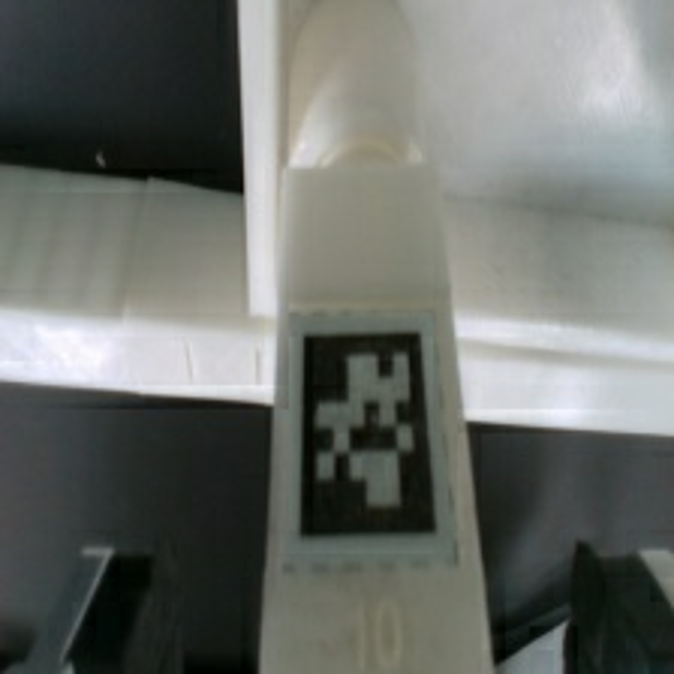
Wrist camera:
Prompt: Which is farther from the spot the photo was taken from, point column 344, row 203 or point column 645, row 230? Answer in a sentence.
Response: Ranking point column 344, row 203 and point column 645, row 230 by depth, the farther comes out as point column 645, row 230.

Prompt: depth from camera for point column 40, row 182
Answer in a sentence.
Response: Relative to the camera, point column 40, row 182 sits at a depth of 0.14 m.

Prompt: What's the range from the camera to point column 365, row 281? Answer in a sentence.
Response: Relative to the camera, point column 365, row 281 sits at a depth of 0.08 m.

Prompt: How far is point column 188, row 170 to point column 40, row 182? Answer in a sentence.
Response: A string stretched from point column 188, row 170 to point column 40, row 182 would measure 0.04 m.

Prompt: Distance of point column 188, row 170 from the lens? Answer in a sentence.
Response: The picture puts point column 188, row 170 at a depth of 0.14 m.

